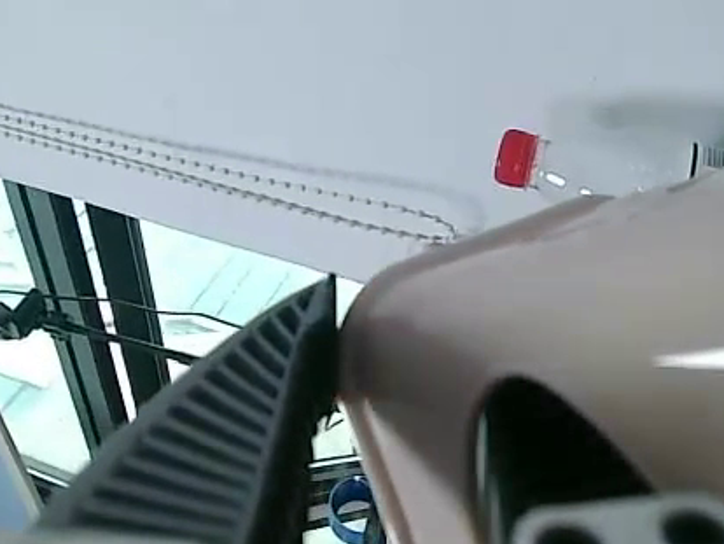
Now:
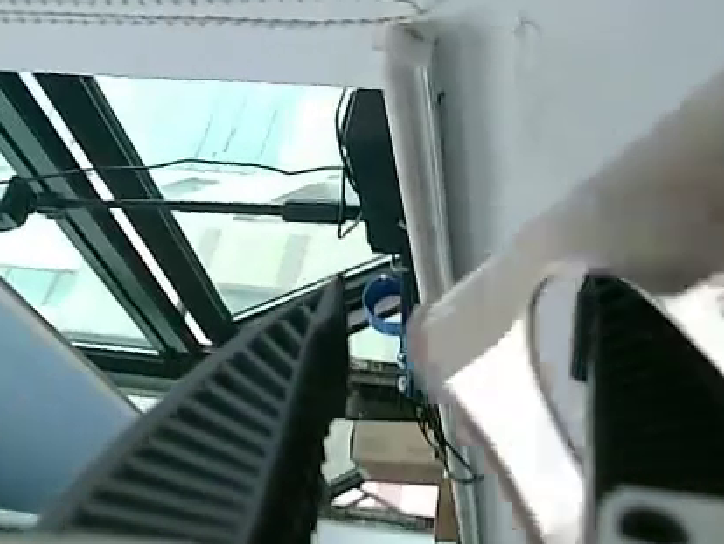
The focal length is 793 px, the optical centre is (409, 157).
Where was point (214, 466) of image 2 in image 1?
on the gripper
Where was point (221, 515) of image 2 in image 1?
on the gripper
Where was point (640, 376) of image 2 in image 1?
on the gripper
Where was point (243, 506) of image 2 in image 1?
on the gripper
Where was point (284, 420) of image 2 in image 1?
on the gripper
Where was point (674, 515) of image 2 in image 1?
on the gripper
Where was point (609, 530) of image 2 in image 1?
on the gripper
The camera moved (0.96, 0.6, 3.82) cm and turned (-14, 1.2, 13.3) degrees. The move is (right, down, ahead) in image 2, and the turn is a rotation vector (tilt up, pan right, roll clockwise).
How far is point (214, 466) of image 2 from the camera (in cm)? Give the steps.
Same point in image 1: it moves with the camera, so can't triangulate
Depth by eye ~ 8.9 cm
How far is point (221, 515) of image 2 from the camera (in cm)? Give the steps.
Same point in image 1: it moves with the camera, so can't triangulate
Depth by eye ~ 8.2 cm
